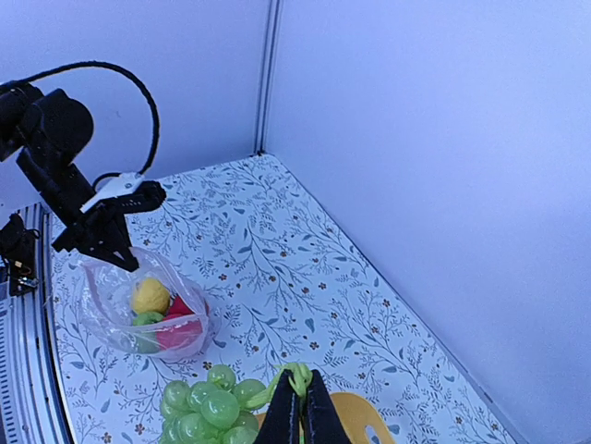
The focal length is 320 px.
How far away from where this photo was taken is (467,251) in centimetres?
50.3

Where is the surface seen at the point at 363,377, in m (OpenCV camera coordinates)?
(0.123, 0.290, 0.522)

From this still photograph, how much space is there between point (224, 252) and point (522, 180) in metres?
0.598

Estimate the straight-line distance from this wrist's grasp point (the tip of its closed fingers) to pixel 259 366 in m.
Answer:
0.473

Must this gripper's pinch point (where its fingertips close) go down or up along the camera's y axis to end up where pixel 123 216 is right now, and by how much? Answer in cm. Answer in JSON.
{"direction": "up", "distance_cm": 5.6}

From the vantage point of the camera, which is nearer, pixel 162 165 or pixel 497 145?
pixel 497 145

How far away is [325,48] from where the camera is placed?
0.657 metres

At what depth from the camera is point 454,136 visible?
467mm

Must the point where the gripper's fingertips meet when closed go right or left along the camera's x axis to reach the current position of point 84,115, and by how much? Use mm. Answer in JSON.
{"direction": "left", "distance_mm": 213}

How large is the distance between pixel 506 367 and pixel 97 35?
1.126 meters

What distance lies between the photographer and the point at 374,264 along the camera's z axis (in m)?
0.733

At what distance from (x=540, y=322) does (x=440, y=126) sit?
0.377 m

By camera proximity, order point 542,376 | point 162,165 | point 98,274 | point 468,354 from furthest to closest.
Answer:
1. point 162,165
2. point 468,354
3. point 542,376
4. point 98,274

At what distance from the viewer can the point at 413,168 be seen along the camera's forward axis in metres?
0.564

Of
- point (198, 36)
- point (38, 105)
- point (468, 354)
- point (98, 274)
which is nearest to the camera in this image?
point (38, 105)

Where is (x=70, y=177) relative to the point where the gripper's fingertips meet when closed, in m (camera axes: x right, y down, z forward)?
(-0.254, -0.100, 0.193)

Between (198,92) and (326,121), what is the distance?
0.374 meters

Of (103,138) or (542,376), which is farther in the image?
(103,138)

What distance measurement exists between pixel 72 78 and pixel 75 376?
0.655m

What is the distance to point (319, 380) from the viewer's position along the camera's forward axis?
0.083m

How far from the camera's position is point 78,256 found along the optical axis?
1.993 ft

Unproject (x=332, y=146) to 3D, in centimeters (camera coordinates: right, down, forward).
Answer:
(8.7, -17.7, 74.5)

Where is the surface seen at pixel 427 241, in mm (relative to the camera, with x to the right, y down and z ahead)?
(255, 43, 581)

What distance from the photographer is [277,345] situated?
1.806ft

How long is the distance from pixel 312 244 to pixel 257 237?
13.3 cm

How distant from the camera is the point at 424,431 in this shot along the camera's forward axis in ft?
1.468

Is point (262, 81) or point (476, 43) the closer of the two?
point (476, 43)
